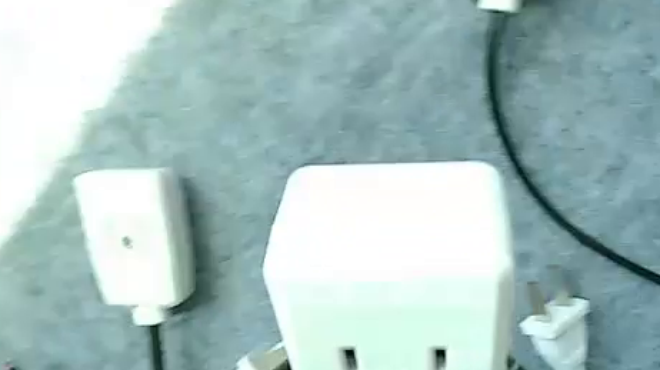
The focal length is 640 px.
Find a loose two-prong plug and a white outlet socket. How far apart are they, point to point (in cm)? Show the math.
Loose two-prong plug: pixel (557, 340), depth ≈ 23.3 cm
White outlet socket: pixel (392, 297), depth ≈ 9.0 cm
Offset in the image plane ≈ 6.5 cm
Depth offset = 23.3 − 9.0 = 14.3 cm
Distance = √(offset in the image plane² + depth offset²) = √(6.5² + 14.3²) = 15.7 cm
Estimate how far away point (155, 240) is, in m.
0.22
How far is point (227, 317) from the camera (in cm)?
25.0
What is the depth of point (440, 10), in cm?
20.8
